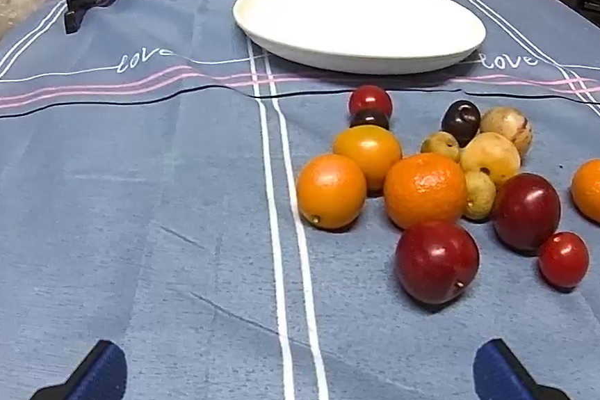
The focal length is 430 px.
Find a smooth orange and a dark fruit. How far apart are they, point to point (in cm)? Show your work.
Smooth orange: at (424, 188), depth ~ 20.7 cm
Dark fruit: at (436, 254), depth ~ 17.9 cm
Gap across the image ~ 3.1 cm
Depth gap = 20.7 - 17.9 = 2.8 cm
Straight-line distance = sqrt(gap across the image**2 + depth gap**2) = sqrt(3.1**2 + 2.8**2) = 4.2 cm
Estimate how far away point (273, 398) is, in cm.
15.9
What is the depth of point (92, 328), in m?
0.186
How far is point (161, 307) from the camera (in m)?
0.192
